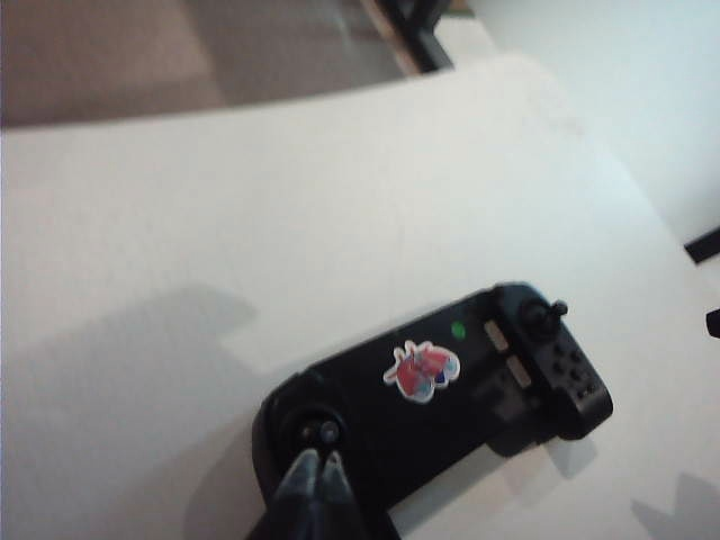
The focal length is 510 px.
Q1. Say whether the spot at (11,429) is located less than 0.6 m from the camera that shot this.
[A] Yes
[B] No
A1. A

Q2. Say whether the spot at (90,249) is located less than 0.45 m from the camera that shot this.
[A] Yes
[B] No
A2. A

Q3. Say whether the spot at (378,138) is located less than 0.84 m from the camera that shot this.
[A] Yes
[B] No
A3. A

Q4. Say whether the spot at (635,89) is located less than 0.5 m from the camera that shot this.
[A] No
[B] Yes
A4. A

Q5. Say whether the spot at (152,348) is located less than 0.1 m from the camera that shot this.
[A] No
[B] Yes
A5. A

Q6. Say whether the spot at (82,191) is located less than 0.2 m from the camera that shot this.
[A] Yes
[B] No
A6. B

